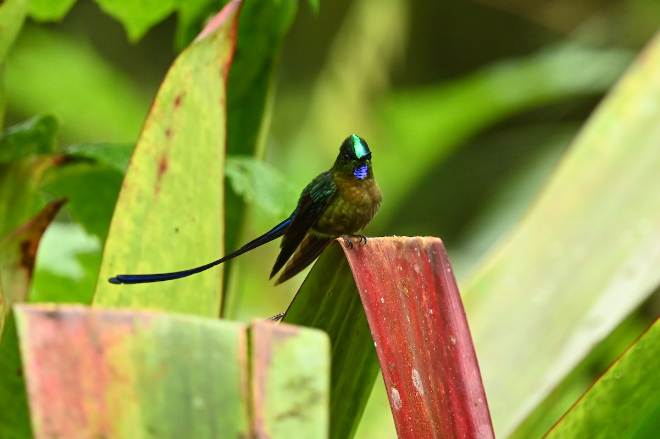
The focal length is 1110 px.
<question>Find the depth of the hummingbird @ (310, 217).</question>
<answer>0.485 m.</answer>
